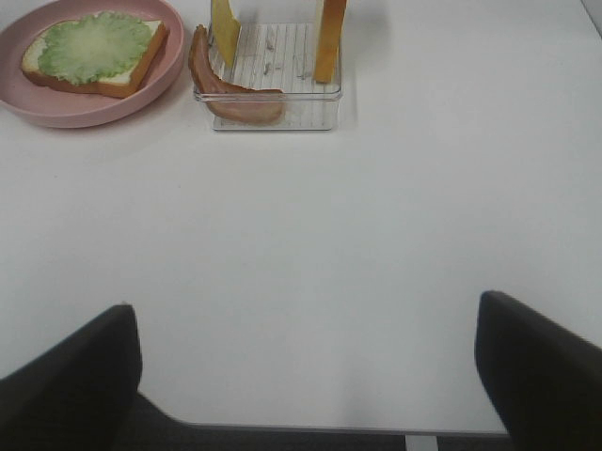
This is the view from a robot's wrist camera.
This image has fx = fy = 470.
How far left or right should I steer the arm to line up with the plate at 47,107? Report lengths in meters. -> Looks like 0.239 m left.
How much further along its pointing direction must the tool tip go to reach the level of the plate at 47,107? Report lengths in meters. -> Close to 0.371 m.
